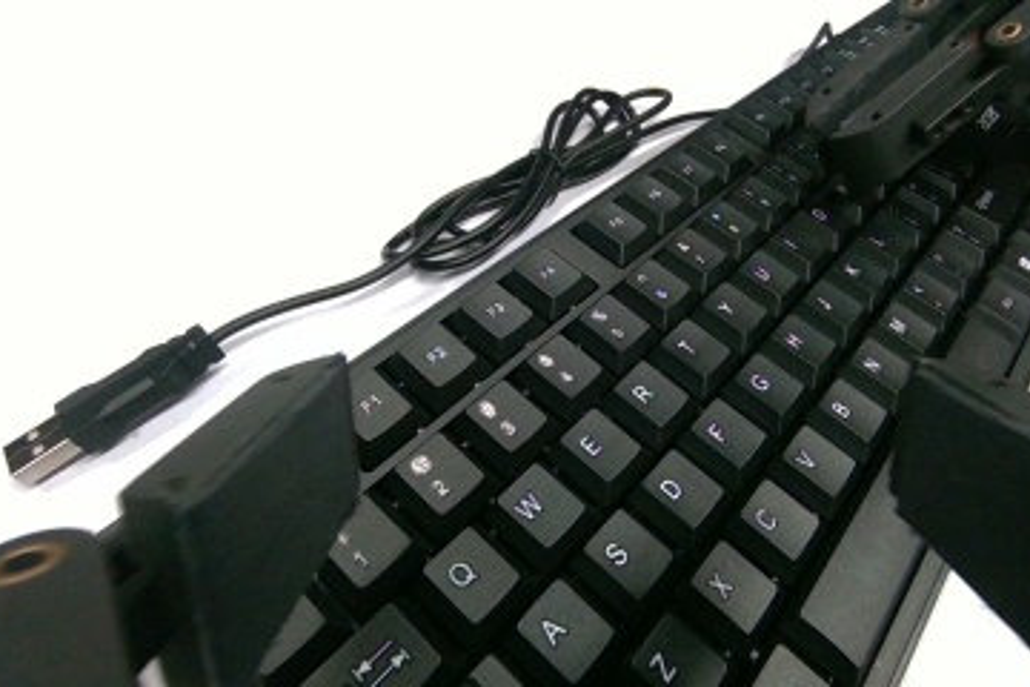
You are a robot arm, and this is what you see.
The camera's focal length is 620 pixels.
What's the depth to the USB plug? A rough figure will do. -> 136 mm
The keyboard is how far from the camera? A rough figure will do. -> 124 mm
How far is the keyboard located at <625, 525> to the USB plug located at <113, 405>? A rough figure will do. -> 115 mm
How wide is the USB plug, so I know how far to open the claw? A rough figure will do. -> 13 mm
